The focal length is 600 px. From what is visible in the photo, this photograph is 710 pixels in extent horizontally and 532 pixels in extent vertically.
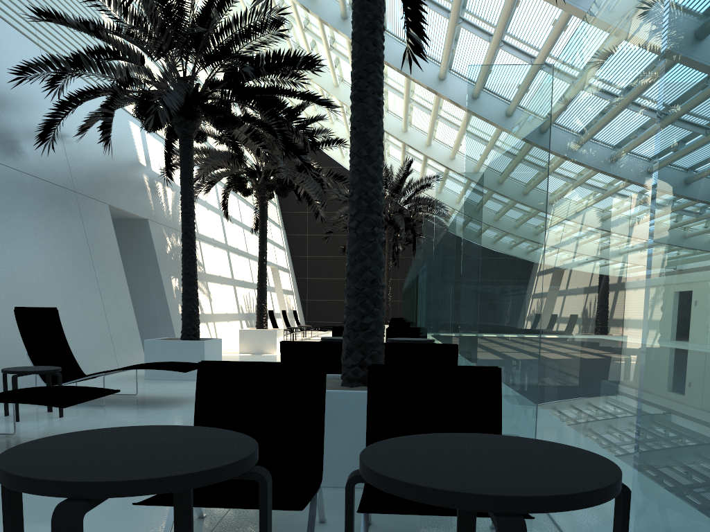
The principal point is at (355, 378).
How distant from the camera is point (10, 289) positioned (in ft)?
27.6

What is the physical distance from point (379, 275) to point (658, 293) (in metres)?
3.40

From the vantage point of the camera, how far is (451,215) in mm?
6496

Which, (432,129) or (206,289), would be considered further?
(432,129)

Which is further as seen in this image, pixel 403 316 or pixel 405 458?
pixel 403 316

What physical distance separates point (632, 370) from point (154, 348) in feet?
28.4

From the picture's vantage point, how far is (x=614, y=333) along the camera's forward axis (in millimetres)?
2519

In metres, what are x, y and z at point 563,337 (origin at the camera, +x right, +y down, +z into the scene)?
(1.13, -0.22, 3.28)

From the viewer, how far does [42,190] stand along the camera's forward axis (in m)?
9.73

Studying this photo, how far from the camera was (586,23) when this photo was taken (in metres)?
3.00

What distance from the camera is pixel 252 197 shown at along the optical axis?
87.7 feet

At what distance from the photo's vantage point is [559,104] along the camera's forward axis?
3.47 metres

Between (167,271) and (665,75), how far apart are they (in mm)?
14662

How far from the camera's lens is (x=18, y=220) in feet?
29.2

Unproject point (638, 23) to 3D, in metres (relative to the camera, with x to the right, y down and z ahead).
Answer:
(1.10, -1.37, 2.33)

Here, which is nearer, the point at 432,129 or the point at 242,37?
the point at 242,37

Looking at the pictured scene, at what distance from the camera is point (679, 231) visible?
3.19ft

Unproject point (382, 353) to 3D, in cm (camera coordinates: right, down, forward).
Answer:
(20, -18, 438)

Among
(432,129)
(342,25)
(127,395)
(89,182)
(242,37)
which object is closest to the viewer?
(127,395)

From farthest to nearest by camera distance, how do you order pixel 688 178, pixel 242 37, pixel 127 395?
pixel 242 37 → pixel 127 395 → pixel 688 178

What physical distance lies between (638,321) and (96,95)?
32.6 feet

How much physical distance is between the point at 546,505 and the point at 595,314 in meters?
1.71

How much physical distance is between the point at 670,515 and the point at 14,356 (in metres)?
8.86
